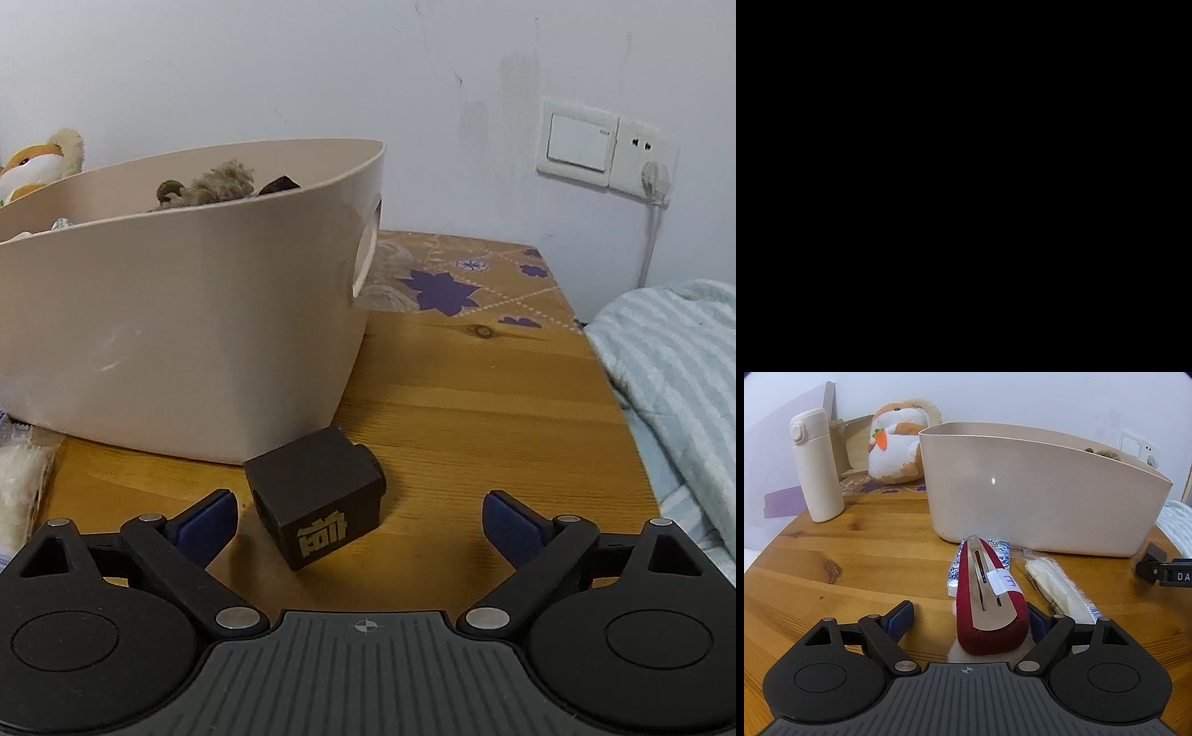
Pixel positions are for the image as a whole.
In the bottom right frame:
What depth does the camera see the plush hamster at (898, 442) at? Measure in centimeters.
Roughly 30.9 cm.
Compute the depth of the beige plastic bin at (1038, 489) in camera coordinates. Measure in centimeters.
Roughly 16.3 cm.
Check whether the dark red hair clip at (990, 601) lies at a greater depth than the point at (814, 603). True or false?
False.
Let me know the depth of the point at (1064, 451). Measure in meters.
Roughly 0.135 m.
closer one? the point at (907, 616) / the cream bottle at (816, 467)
The point at (907, 616).
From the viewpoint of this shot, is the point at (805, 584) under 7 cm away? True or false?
False.
